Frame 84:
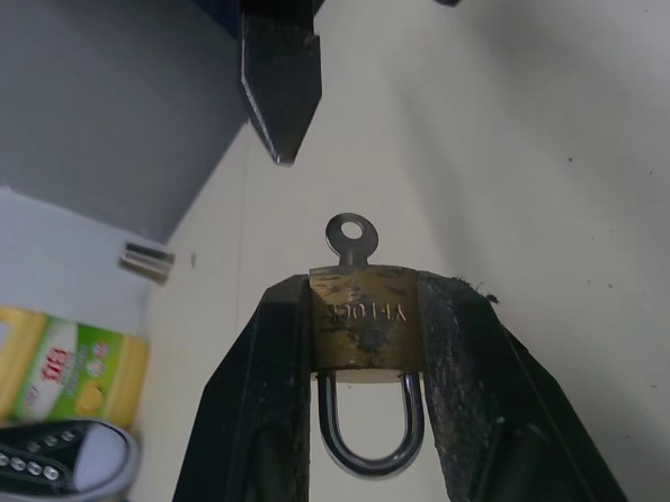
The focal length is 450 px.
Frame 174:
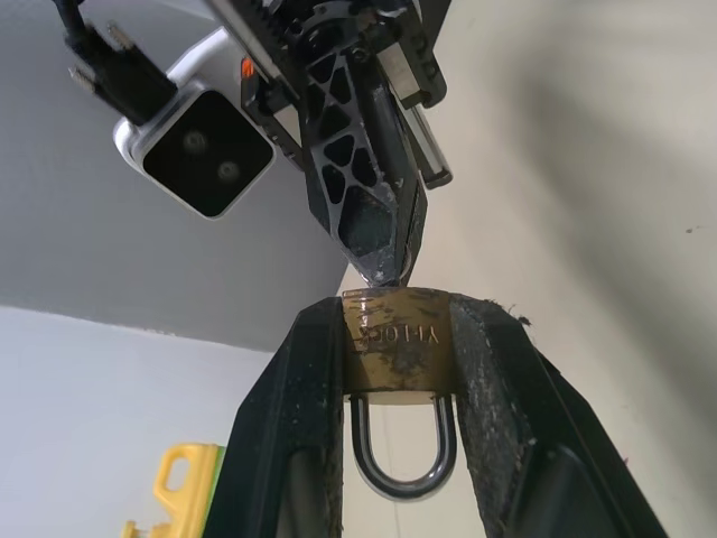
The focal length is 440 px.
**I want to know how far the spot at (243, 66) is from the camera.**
14.3 centimetres

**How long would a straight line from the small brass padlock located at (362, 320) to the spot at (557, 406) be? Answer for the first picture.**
3.7 centimetres

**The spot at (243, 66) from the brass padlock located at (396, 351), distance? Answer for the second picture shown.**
10.9 centimetres

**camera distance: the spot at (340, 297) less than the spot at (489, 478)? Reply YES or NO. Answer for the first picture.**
NO

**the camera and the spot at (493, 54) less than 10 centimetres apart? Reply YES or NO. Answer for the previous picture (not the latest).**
NO

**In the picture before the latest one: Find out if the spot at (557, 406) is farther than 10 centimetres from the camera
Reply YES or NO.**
NO

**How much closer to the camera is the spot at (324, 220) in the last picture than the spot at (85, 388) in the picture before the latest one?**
43.7 centimetres

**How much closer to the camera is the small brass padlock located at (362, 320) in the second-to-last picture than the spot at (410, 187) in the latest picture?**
2.0 centimetres

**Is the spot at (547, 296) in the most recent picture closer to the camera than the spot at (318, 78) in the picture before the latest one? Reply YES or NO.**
NO

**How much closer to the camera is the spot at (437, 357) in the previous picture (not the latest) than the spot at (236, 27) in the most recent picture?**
2.9 centimetres

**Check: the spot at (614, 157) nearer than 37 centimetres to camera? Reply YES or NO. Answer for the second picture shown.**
YES

